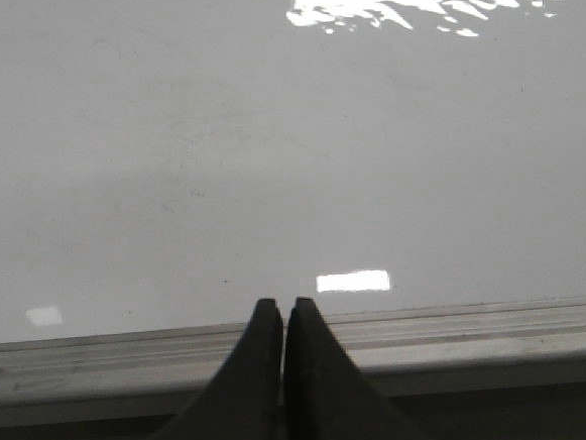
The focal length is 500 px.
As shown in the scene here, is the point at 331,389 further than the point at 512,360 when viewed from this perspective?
No

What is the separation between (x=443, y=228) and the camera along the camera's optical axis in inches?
7.05

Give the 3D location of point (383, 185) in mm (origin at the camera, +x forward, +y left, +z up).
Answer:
(180, -33, 13)

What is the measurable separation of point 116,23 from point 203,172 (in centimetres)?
6.4

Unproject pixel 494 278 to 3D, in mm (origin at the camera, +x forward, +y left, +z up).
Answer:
(178, -71, -20)

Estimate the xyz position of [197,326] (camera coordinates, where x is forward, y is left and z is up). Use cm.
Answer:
(17.7, 3.4, -3.7)

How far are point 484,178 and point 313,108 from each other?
0.067 meters

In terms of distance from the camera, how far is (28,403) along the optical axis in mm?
173

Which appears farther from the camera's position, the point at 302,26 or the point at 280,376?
the point at 302,26

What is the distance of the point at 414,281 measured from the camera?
178 millimetres

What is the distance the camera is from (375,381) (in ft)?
0.572

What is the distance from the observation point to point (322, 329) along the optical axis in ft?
0.321

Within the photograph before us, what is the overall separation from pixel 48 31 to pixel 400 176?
140 mm

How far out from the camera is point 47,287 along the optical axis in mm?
177

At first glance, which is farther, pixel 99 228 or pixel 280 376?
pixel 99 228

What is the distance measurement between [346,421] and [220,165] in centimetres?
12.4

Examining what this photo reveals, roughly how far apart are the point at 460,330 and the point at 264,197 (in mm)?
82

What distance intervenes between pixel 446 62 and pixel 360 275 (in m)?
0.085

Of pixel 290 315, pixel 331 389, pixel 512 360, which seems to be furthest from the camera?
pixel 512 360

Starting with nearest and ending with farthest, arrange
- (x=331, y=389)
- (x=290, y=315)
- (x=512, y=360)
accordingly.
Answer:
(x=331, y=389), (x=290, y=315), (x=512, y=360)

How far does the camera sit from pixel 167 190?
17.9 cm

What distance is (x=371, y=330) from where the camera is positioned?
6.97 inches

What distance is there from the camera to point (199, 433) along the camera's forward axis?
0.066 metres
